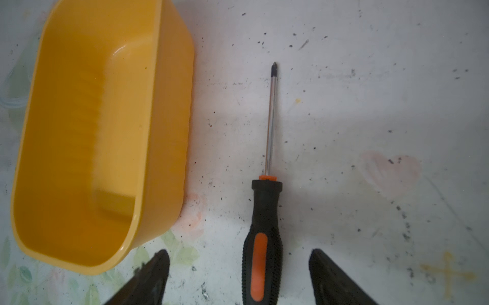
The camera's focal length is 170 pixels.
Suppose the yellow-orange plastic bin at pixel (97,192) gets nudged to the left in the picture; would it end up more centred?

no

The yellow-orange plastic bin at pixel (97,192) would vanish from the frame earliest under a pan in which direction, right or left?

right

